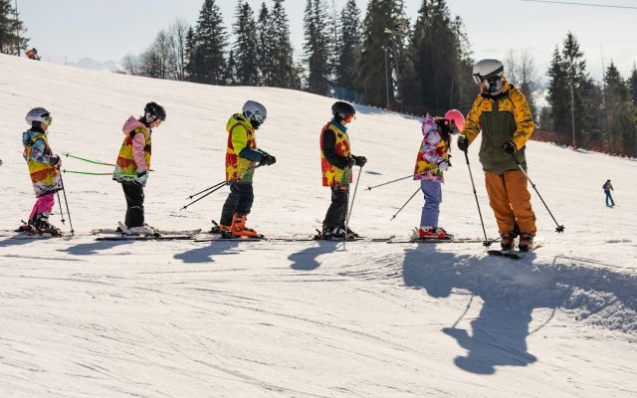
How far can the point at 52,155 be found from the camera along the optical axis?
827 centimetres

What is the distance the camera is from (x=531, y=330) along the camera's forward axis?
15.5 feet

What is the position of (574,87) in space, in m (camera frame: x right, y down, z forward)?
(23.93, -10.45, 59.03)

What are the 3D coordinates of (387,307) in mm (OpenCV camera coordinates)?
(557, 877, 5090)

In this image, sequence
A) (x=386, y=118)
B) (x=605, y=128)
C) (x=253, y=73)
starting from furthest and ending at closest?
(x=605, y=128) > (x=253, y=73) > (x=386, y=118)

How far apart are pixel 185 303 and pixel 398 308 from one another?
1685mm

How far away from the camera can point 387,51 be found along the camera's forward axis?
5219 centimetres

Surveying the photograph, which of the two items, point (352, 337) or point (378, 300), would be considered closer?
point (352, 337)

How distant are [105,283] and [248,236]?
2.88m

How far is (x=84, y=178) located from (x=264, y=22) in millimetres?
60400

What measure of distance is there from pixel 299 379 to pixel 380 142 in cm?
2342

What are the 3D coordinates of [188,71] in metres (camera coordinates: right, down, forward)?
(-13.43, -13.22, 65.38)

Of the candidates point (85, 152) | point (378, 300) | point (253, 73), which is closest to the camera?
point (378, 300)

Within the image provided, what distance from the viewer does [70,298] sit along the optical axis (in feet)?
16.4

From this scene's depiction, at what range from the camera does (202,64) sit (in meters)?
65.1

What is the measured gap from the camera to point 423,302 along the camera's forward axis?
5.24m

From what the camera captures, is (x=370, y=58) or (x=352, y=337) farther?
(x=370, y=58)

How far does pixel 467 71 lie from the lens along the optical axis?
62.0 metres

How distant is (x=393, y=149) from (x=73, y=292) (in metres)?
21.0

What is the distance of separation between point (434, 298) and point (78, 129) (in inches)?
656

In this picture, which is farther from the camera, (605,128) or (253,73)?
(605,128)

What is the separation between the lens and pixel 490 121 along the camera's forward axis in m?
6.32

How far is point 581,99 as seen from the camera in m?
59.8
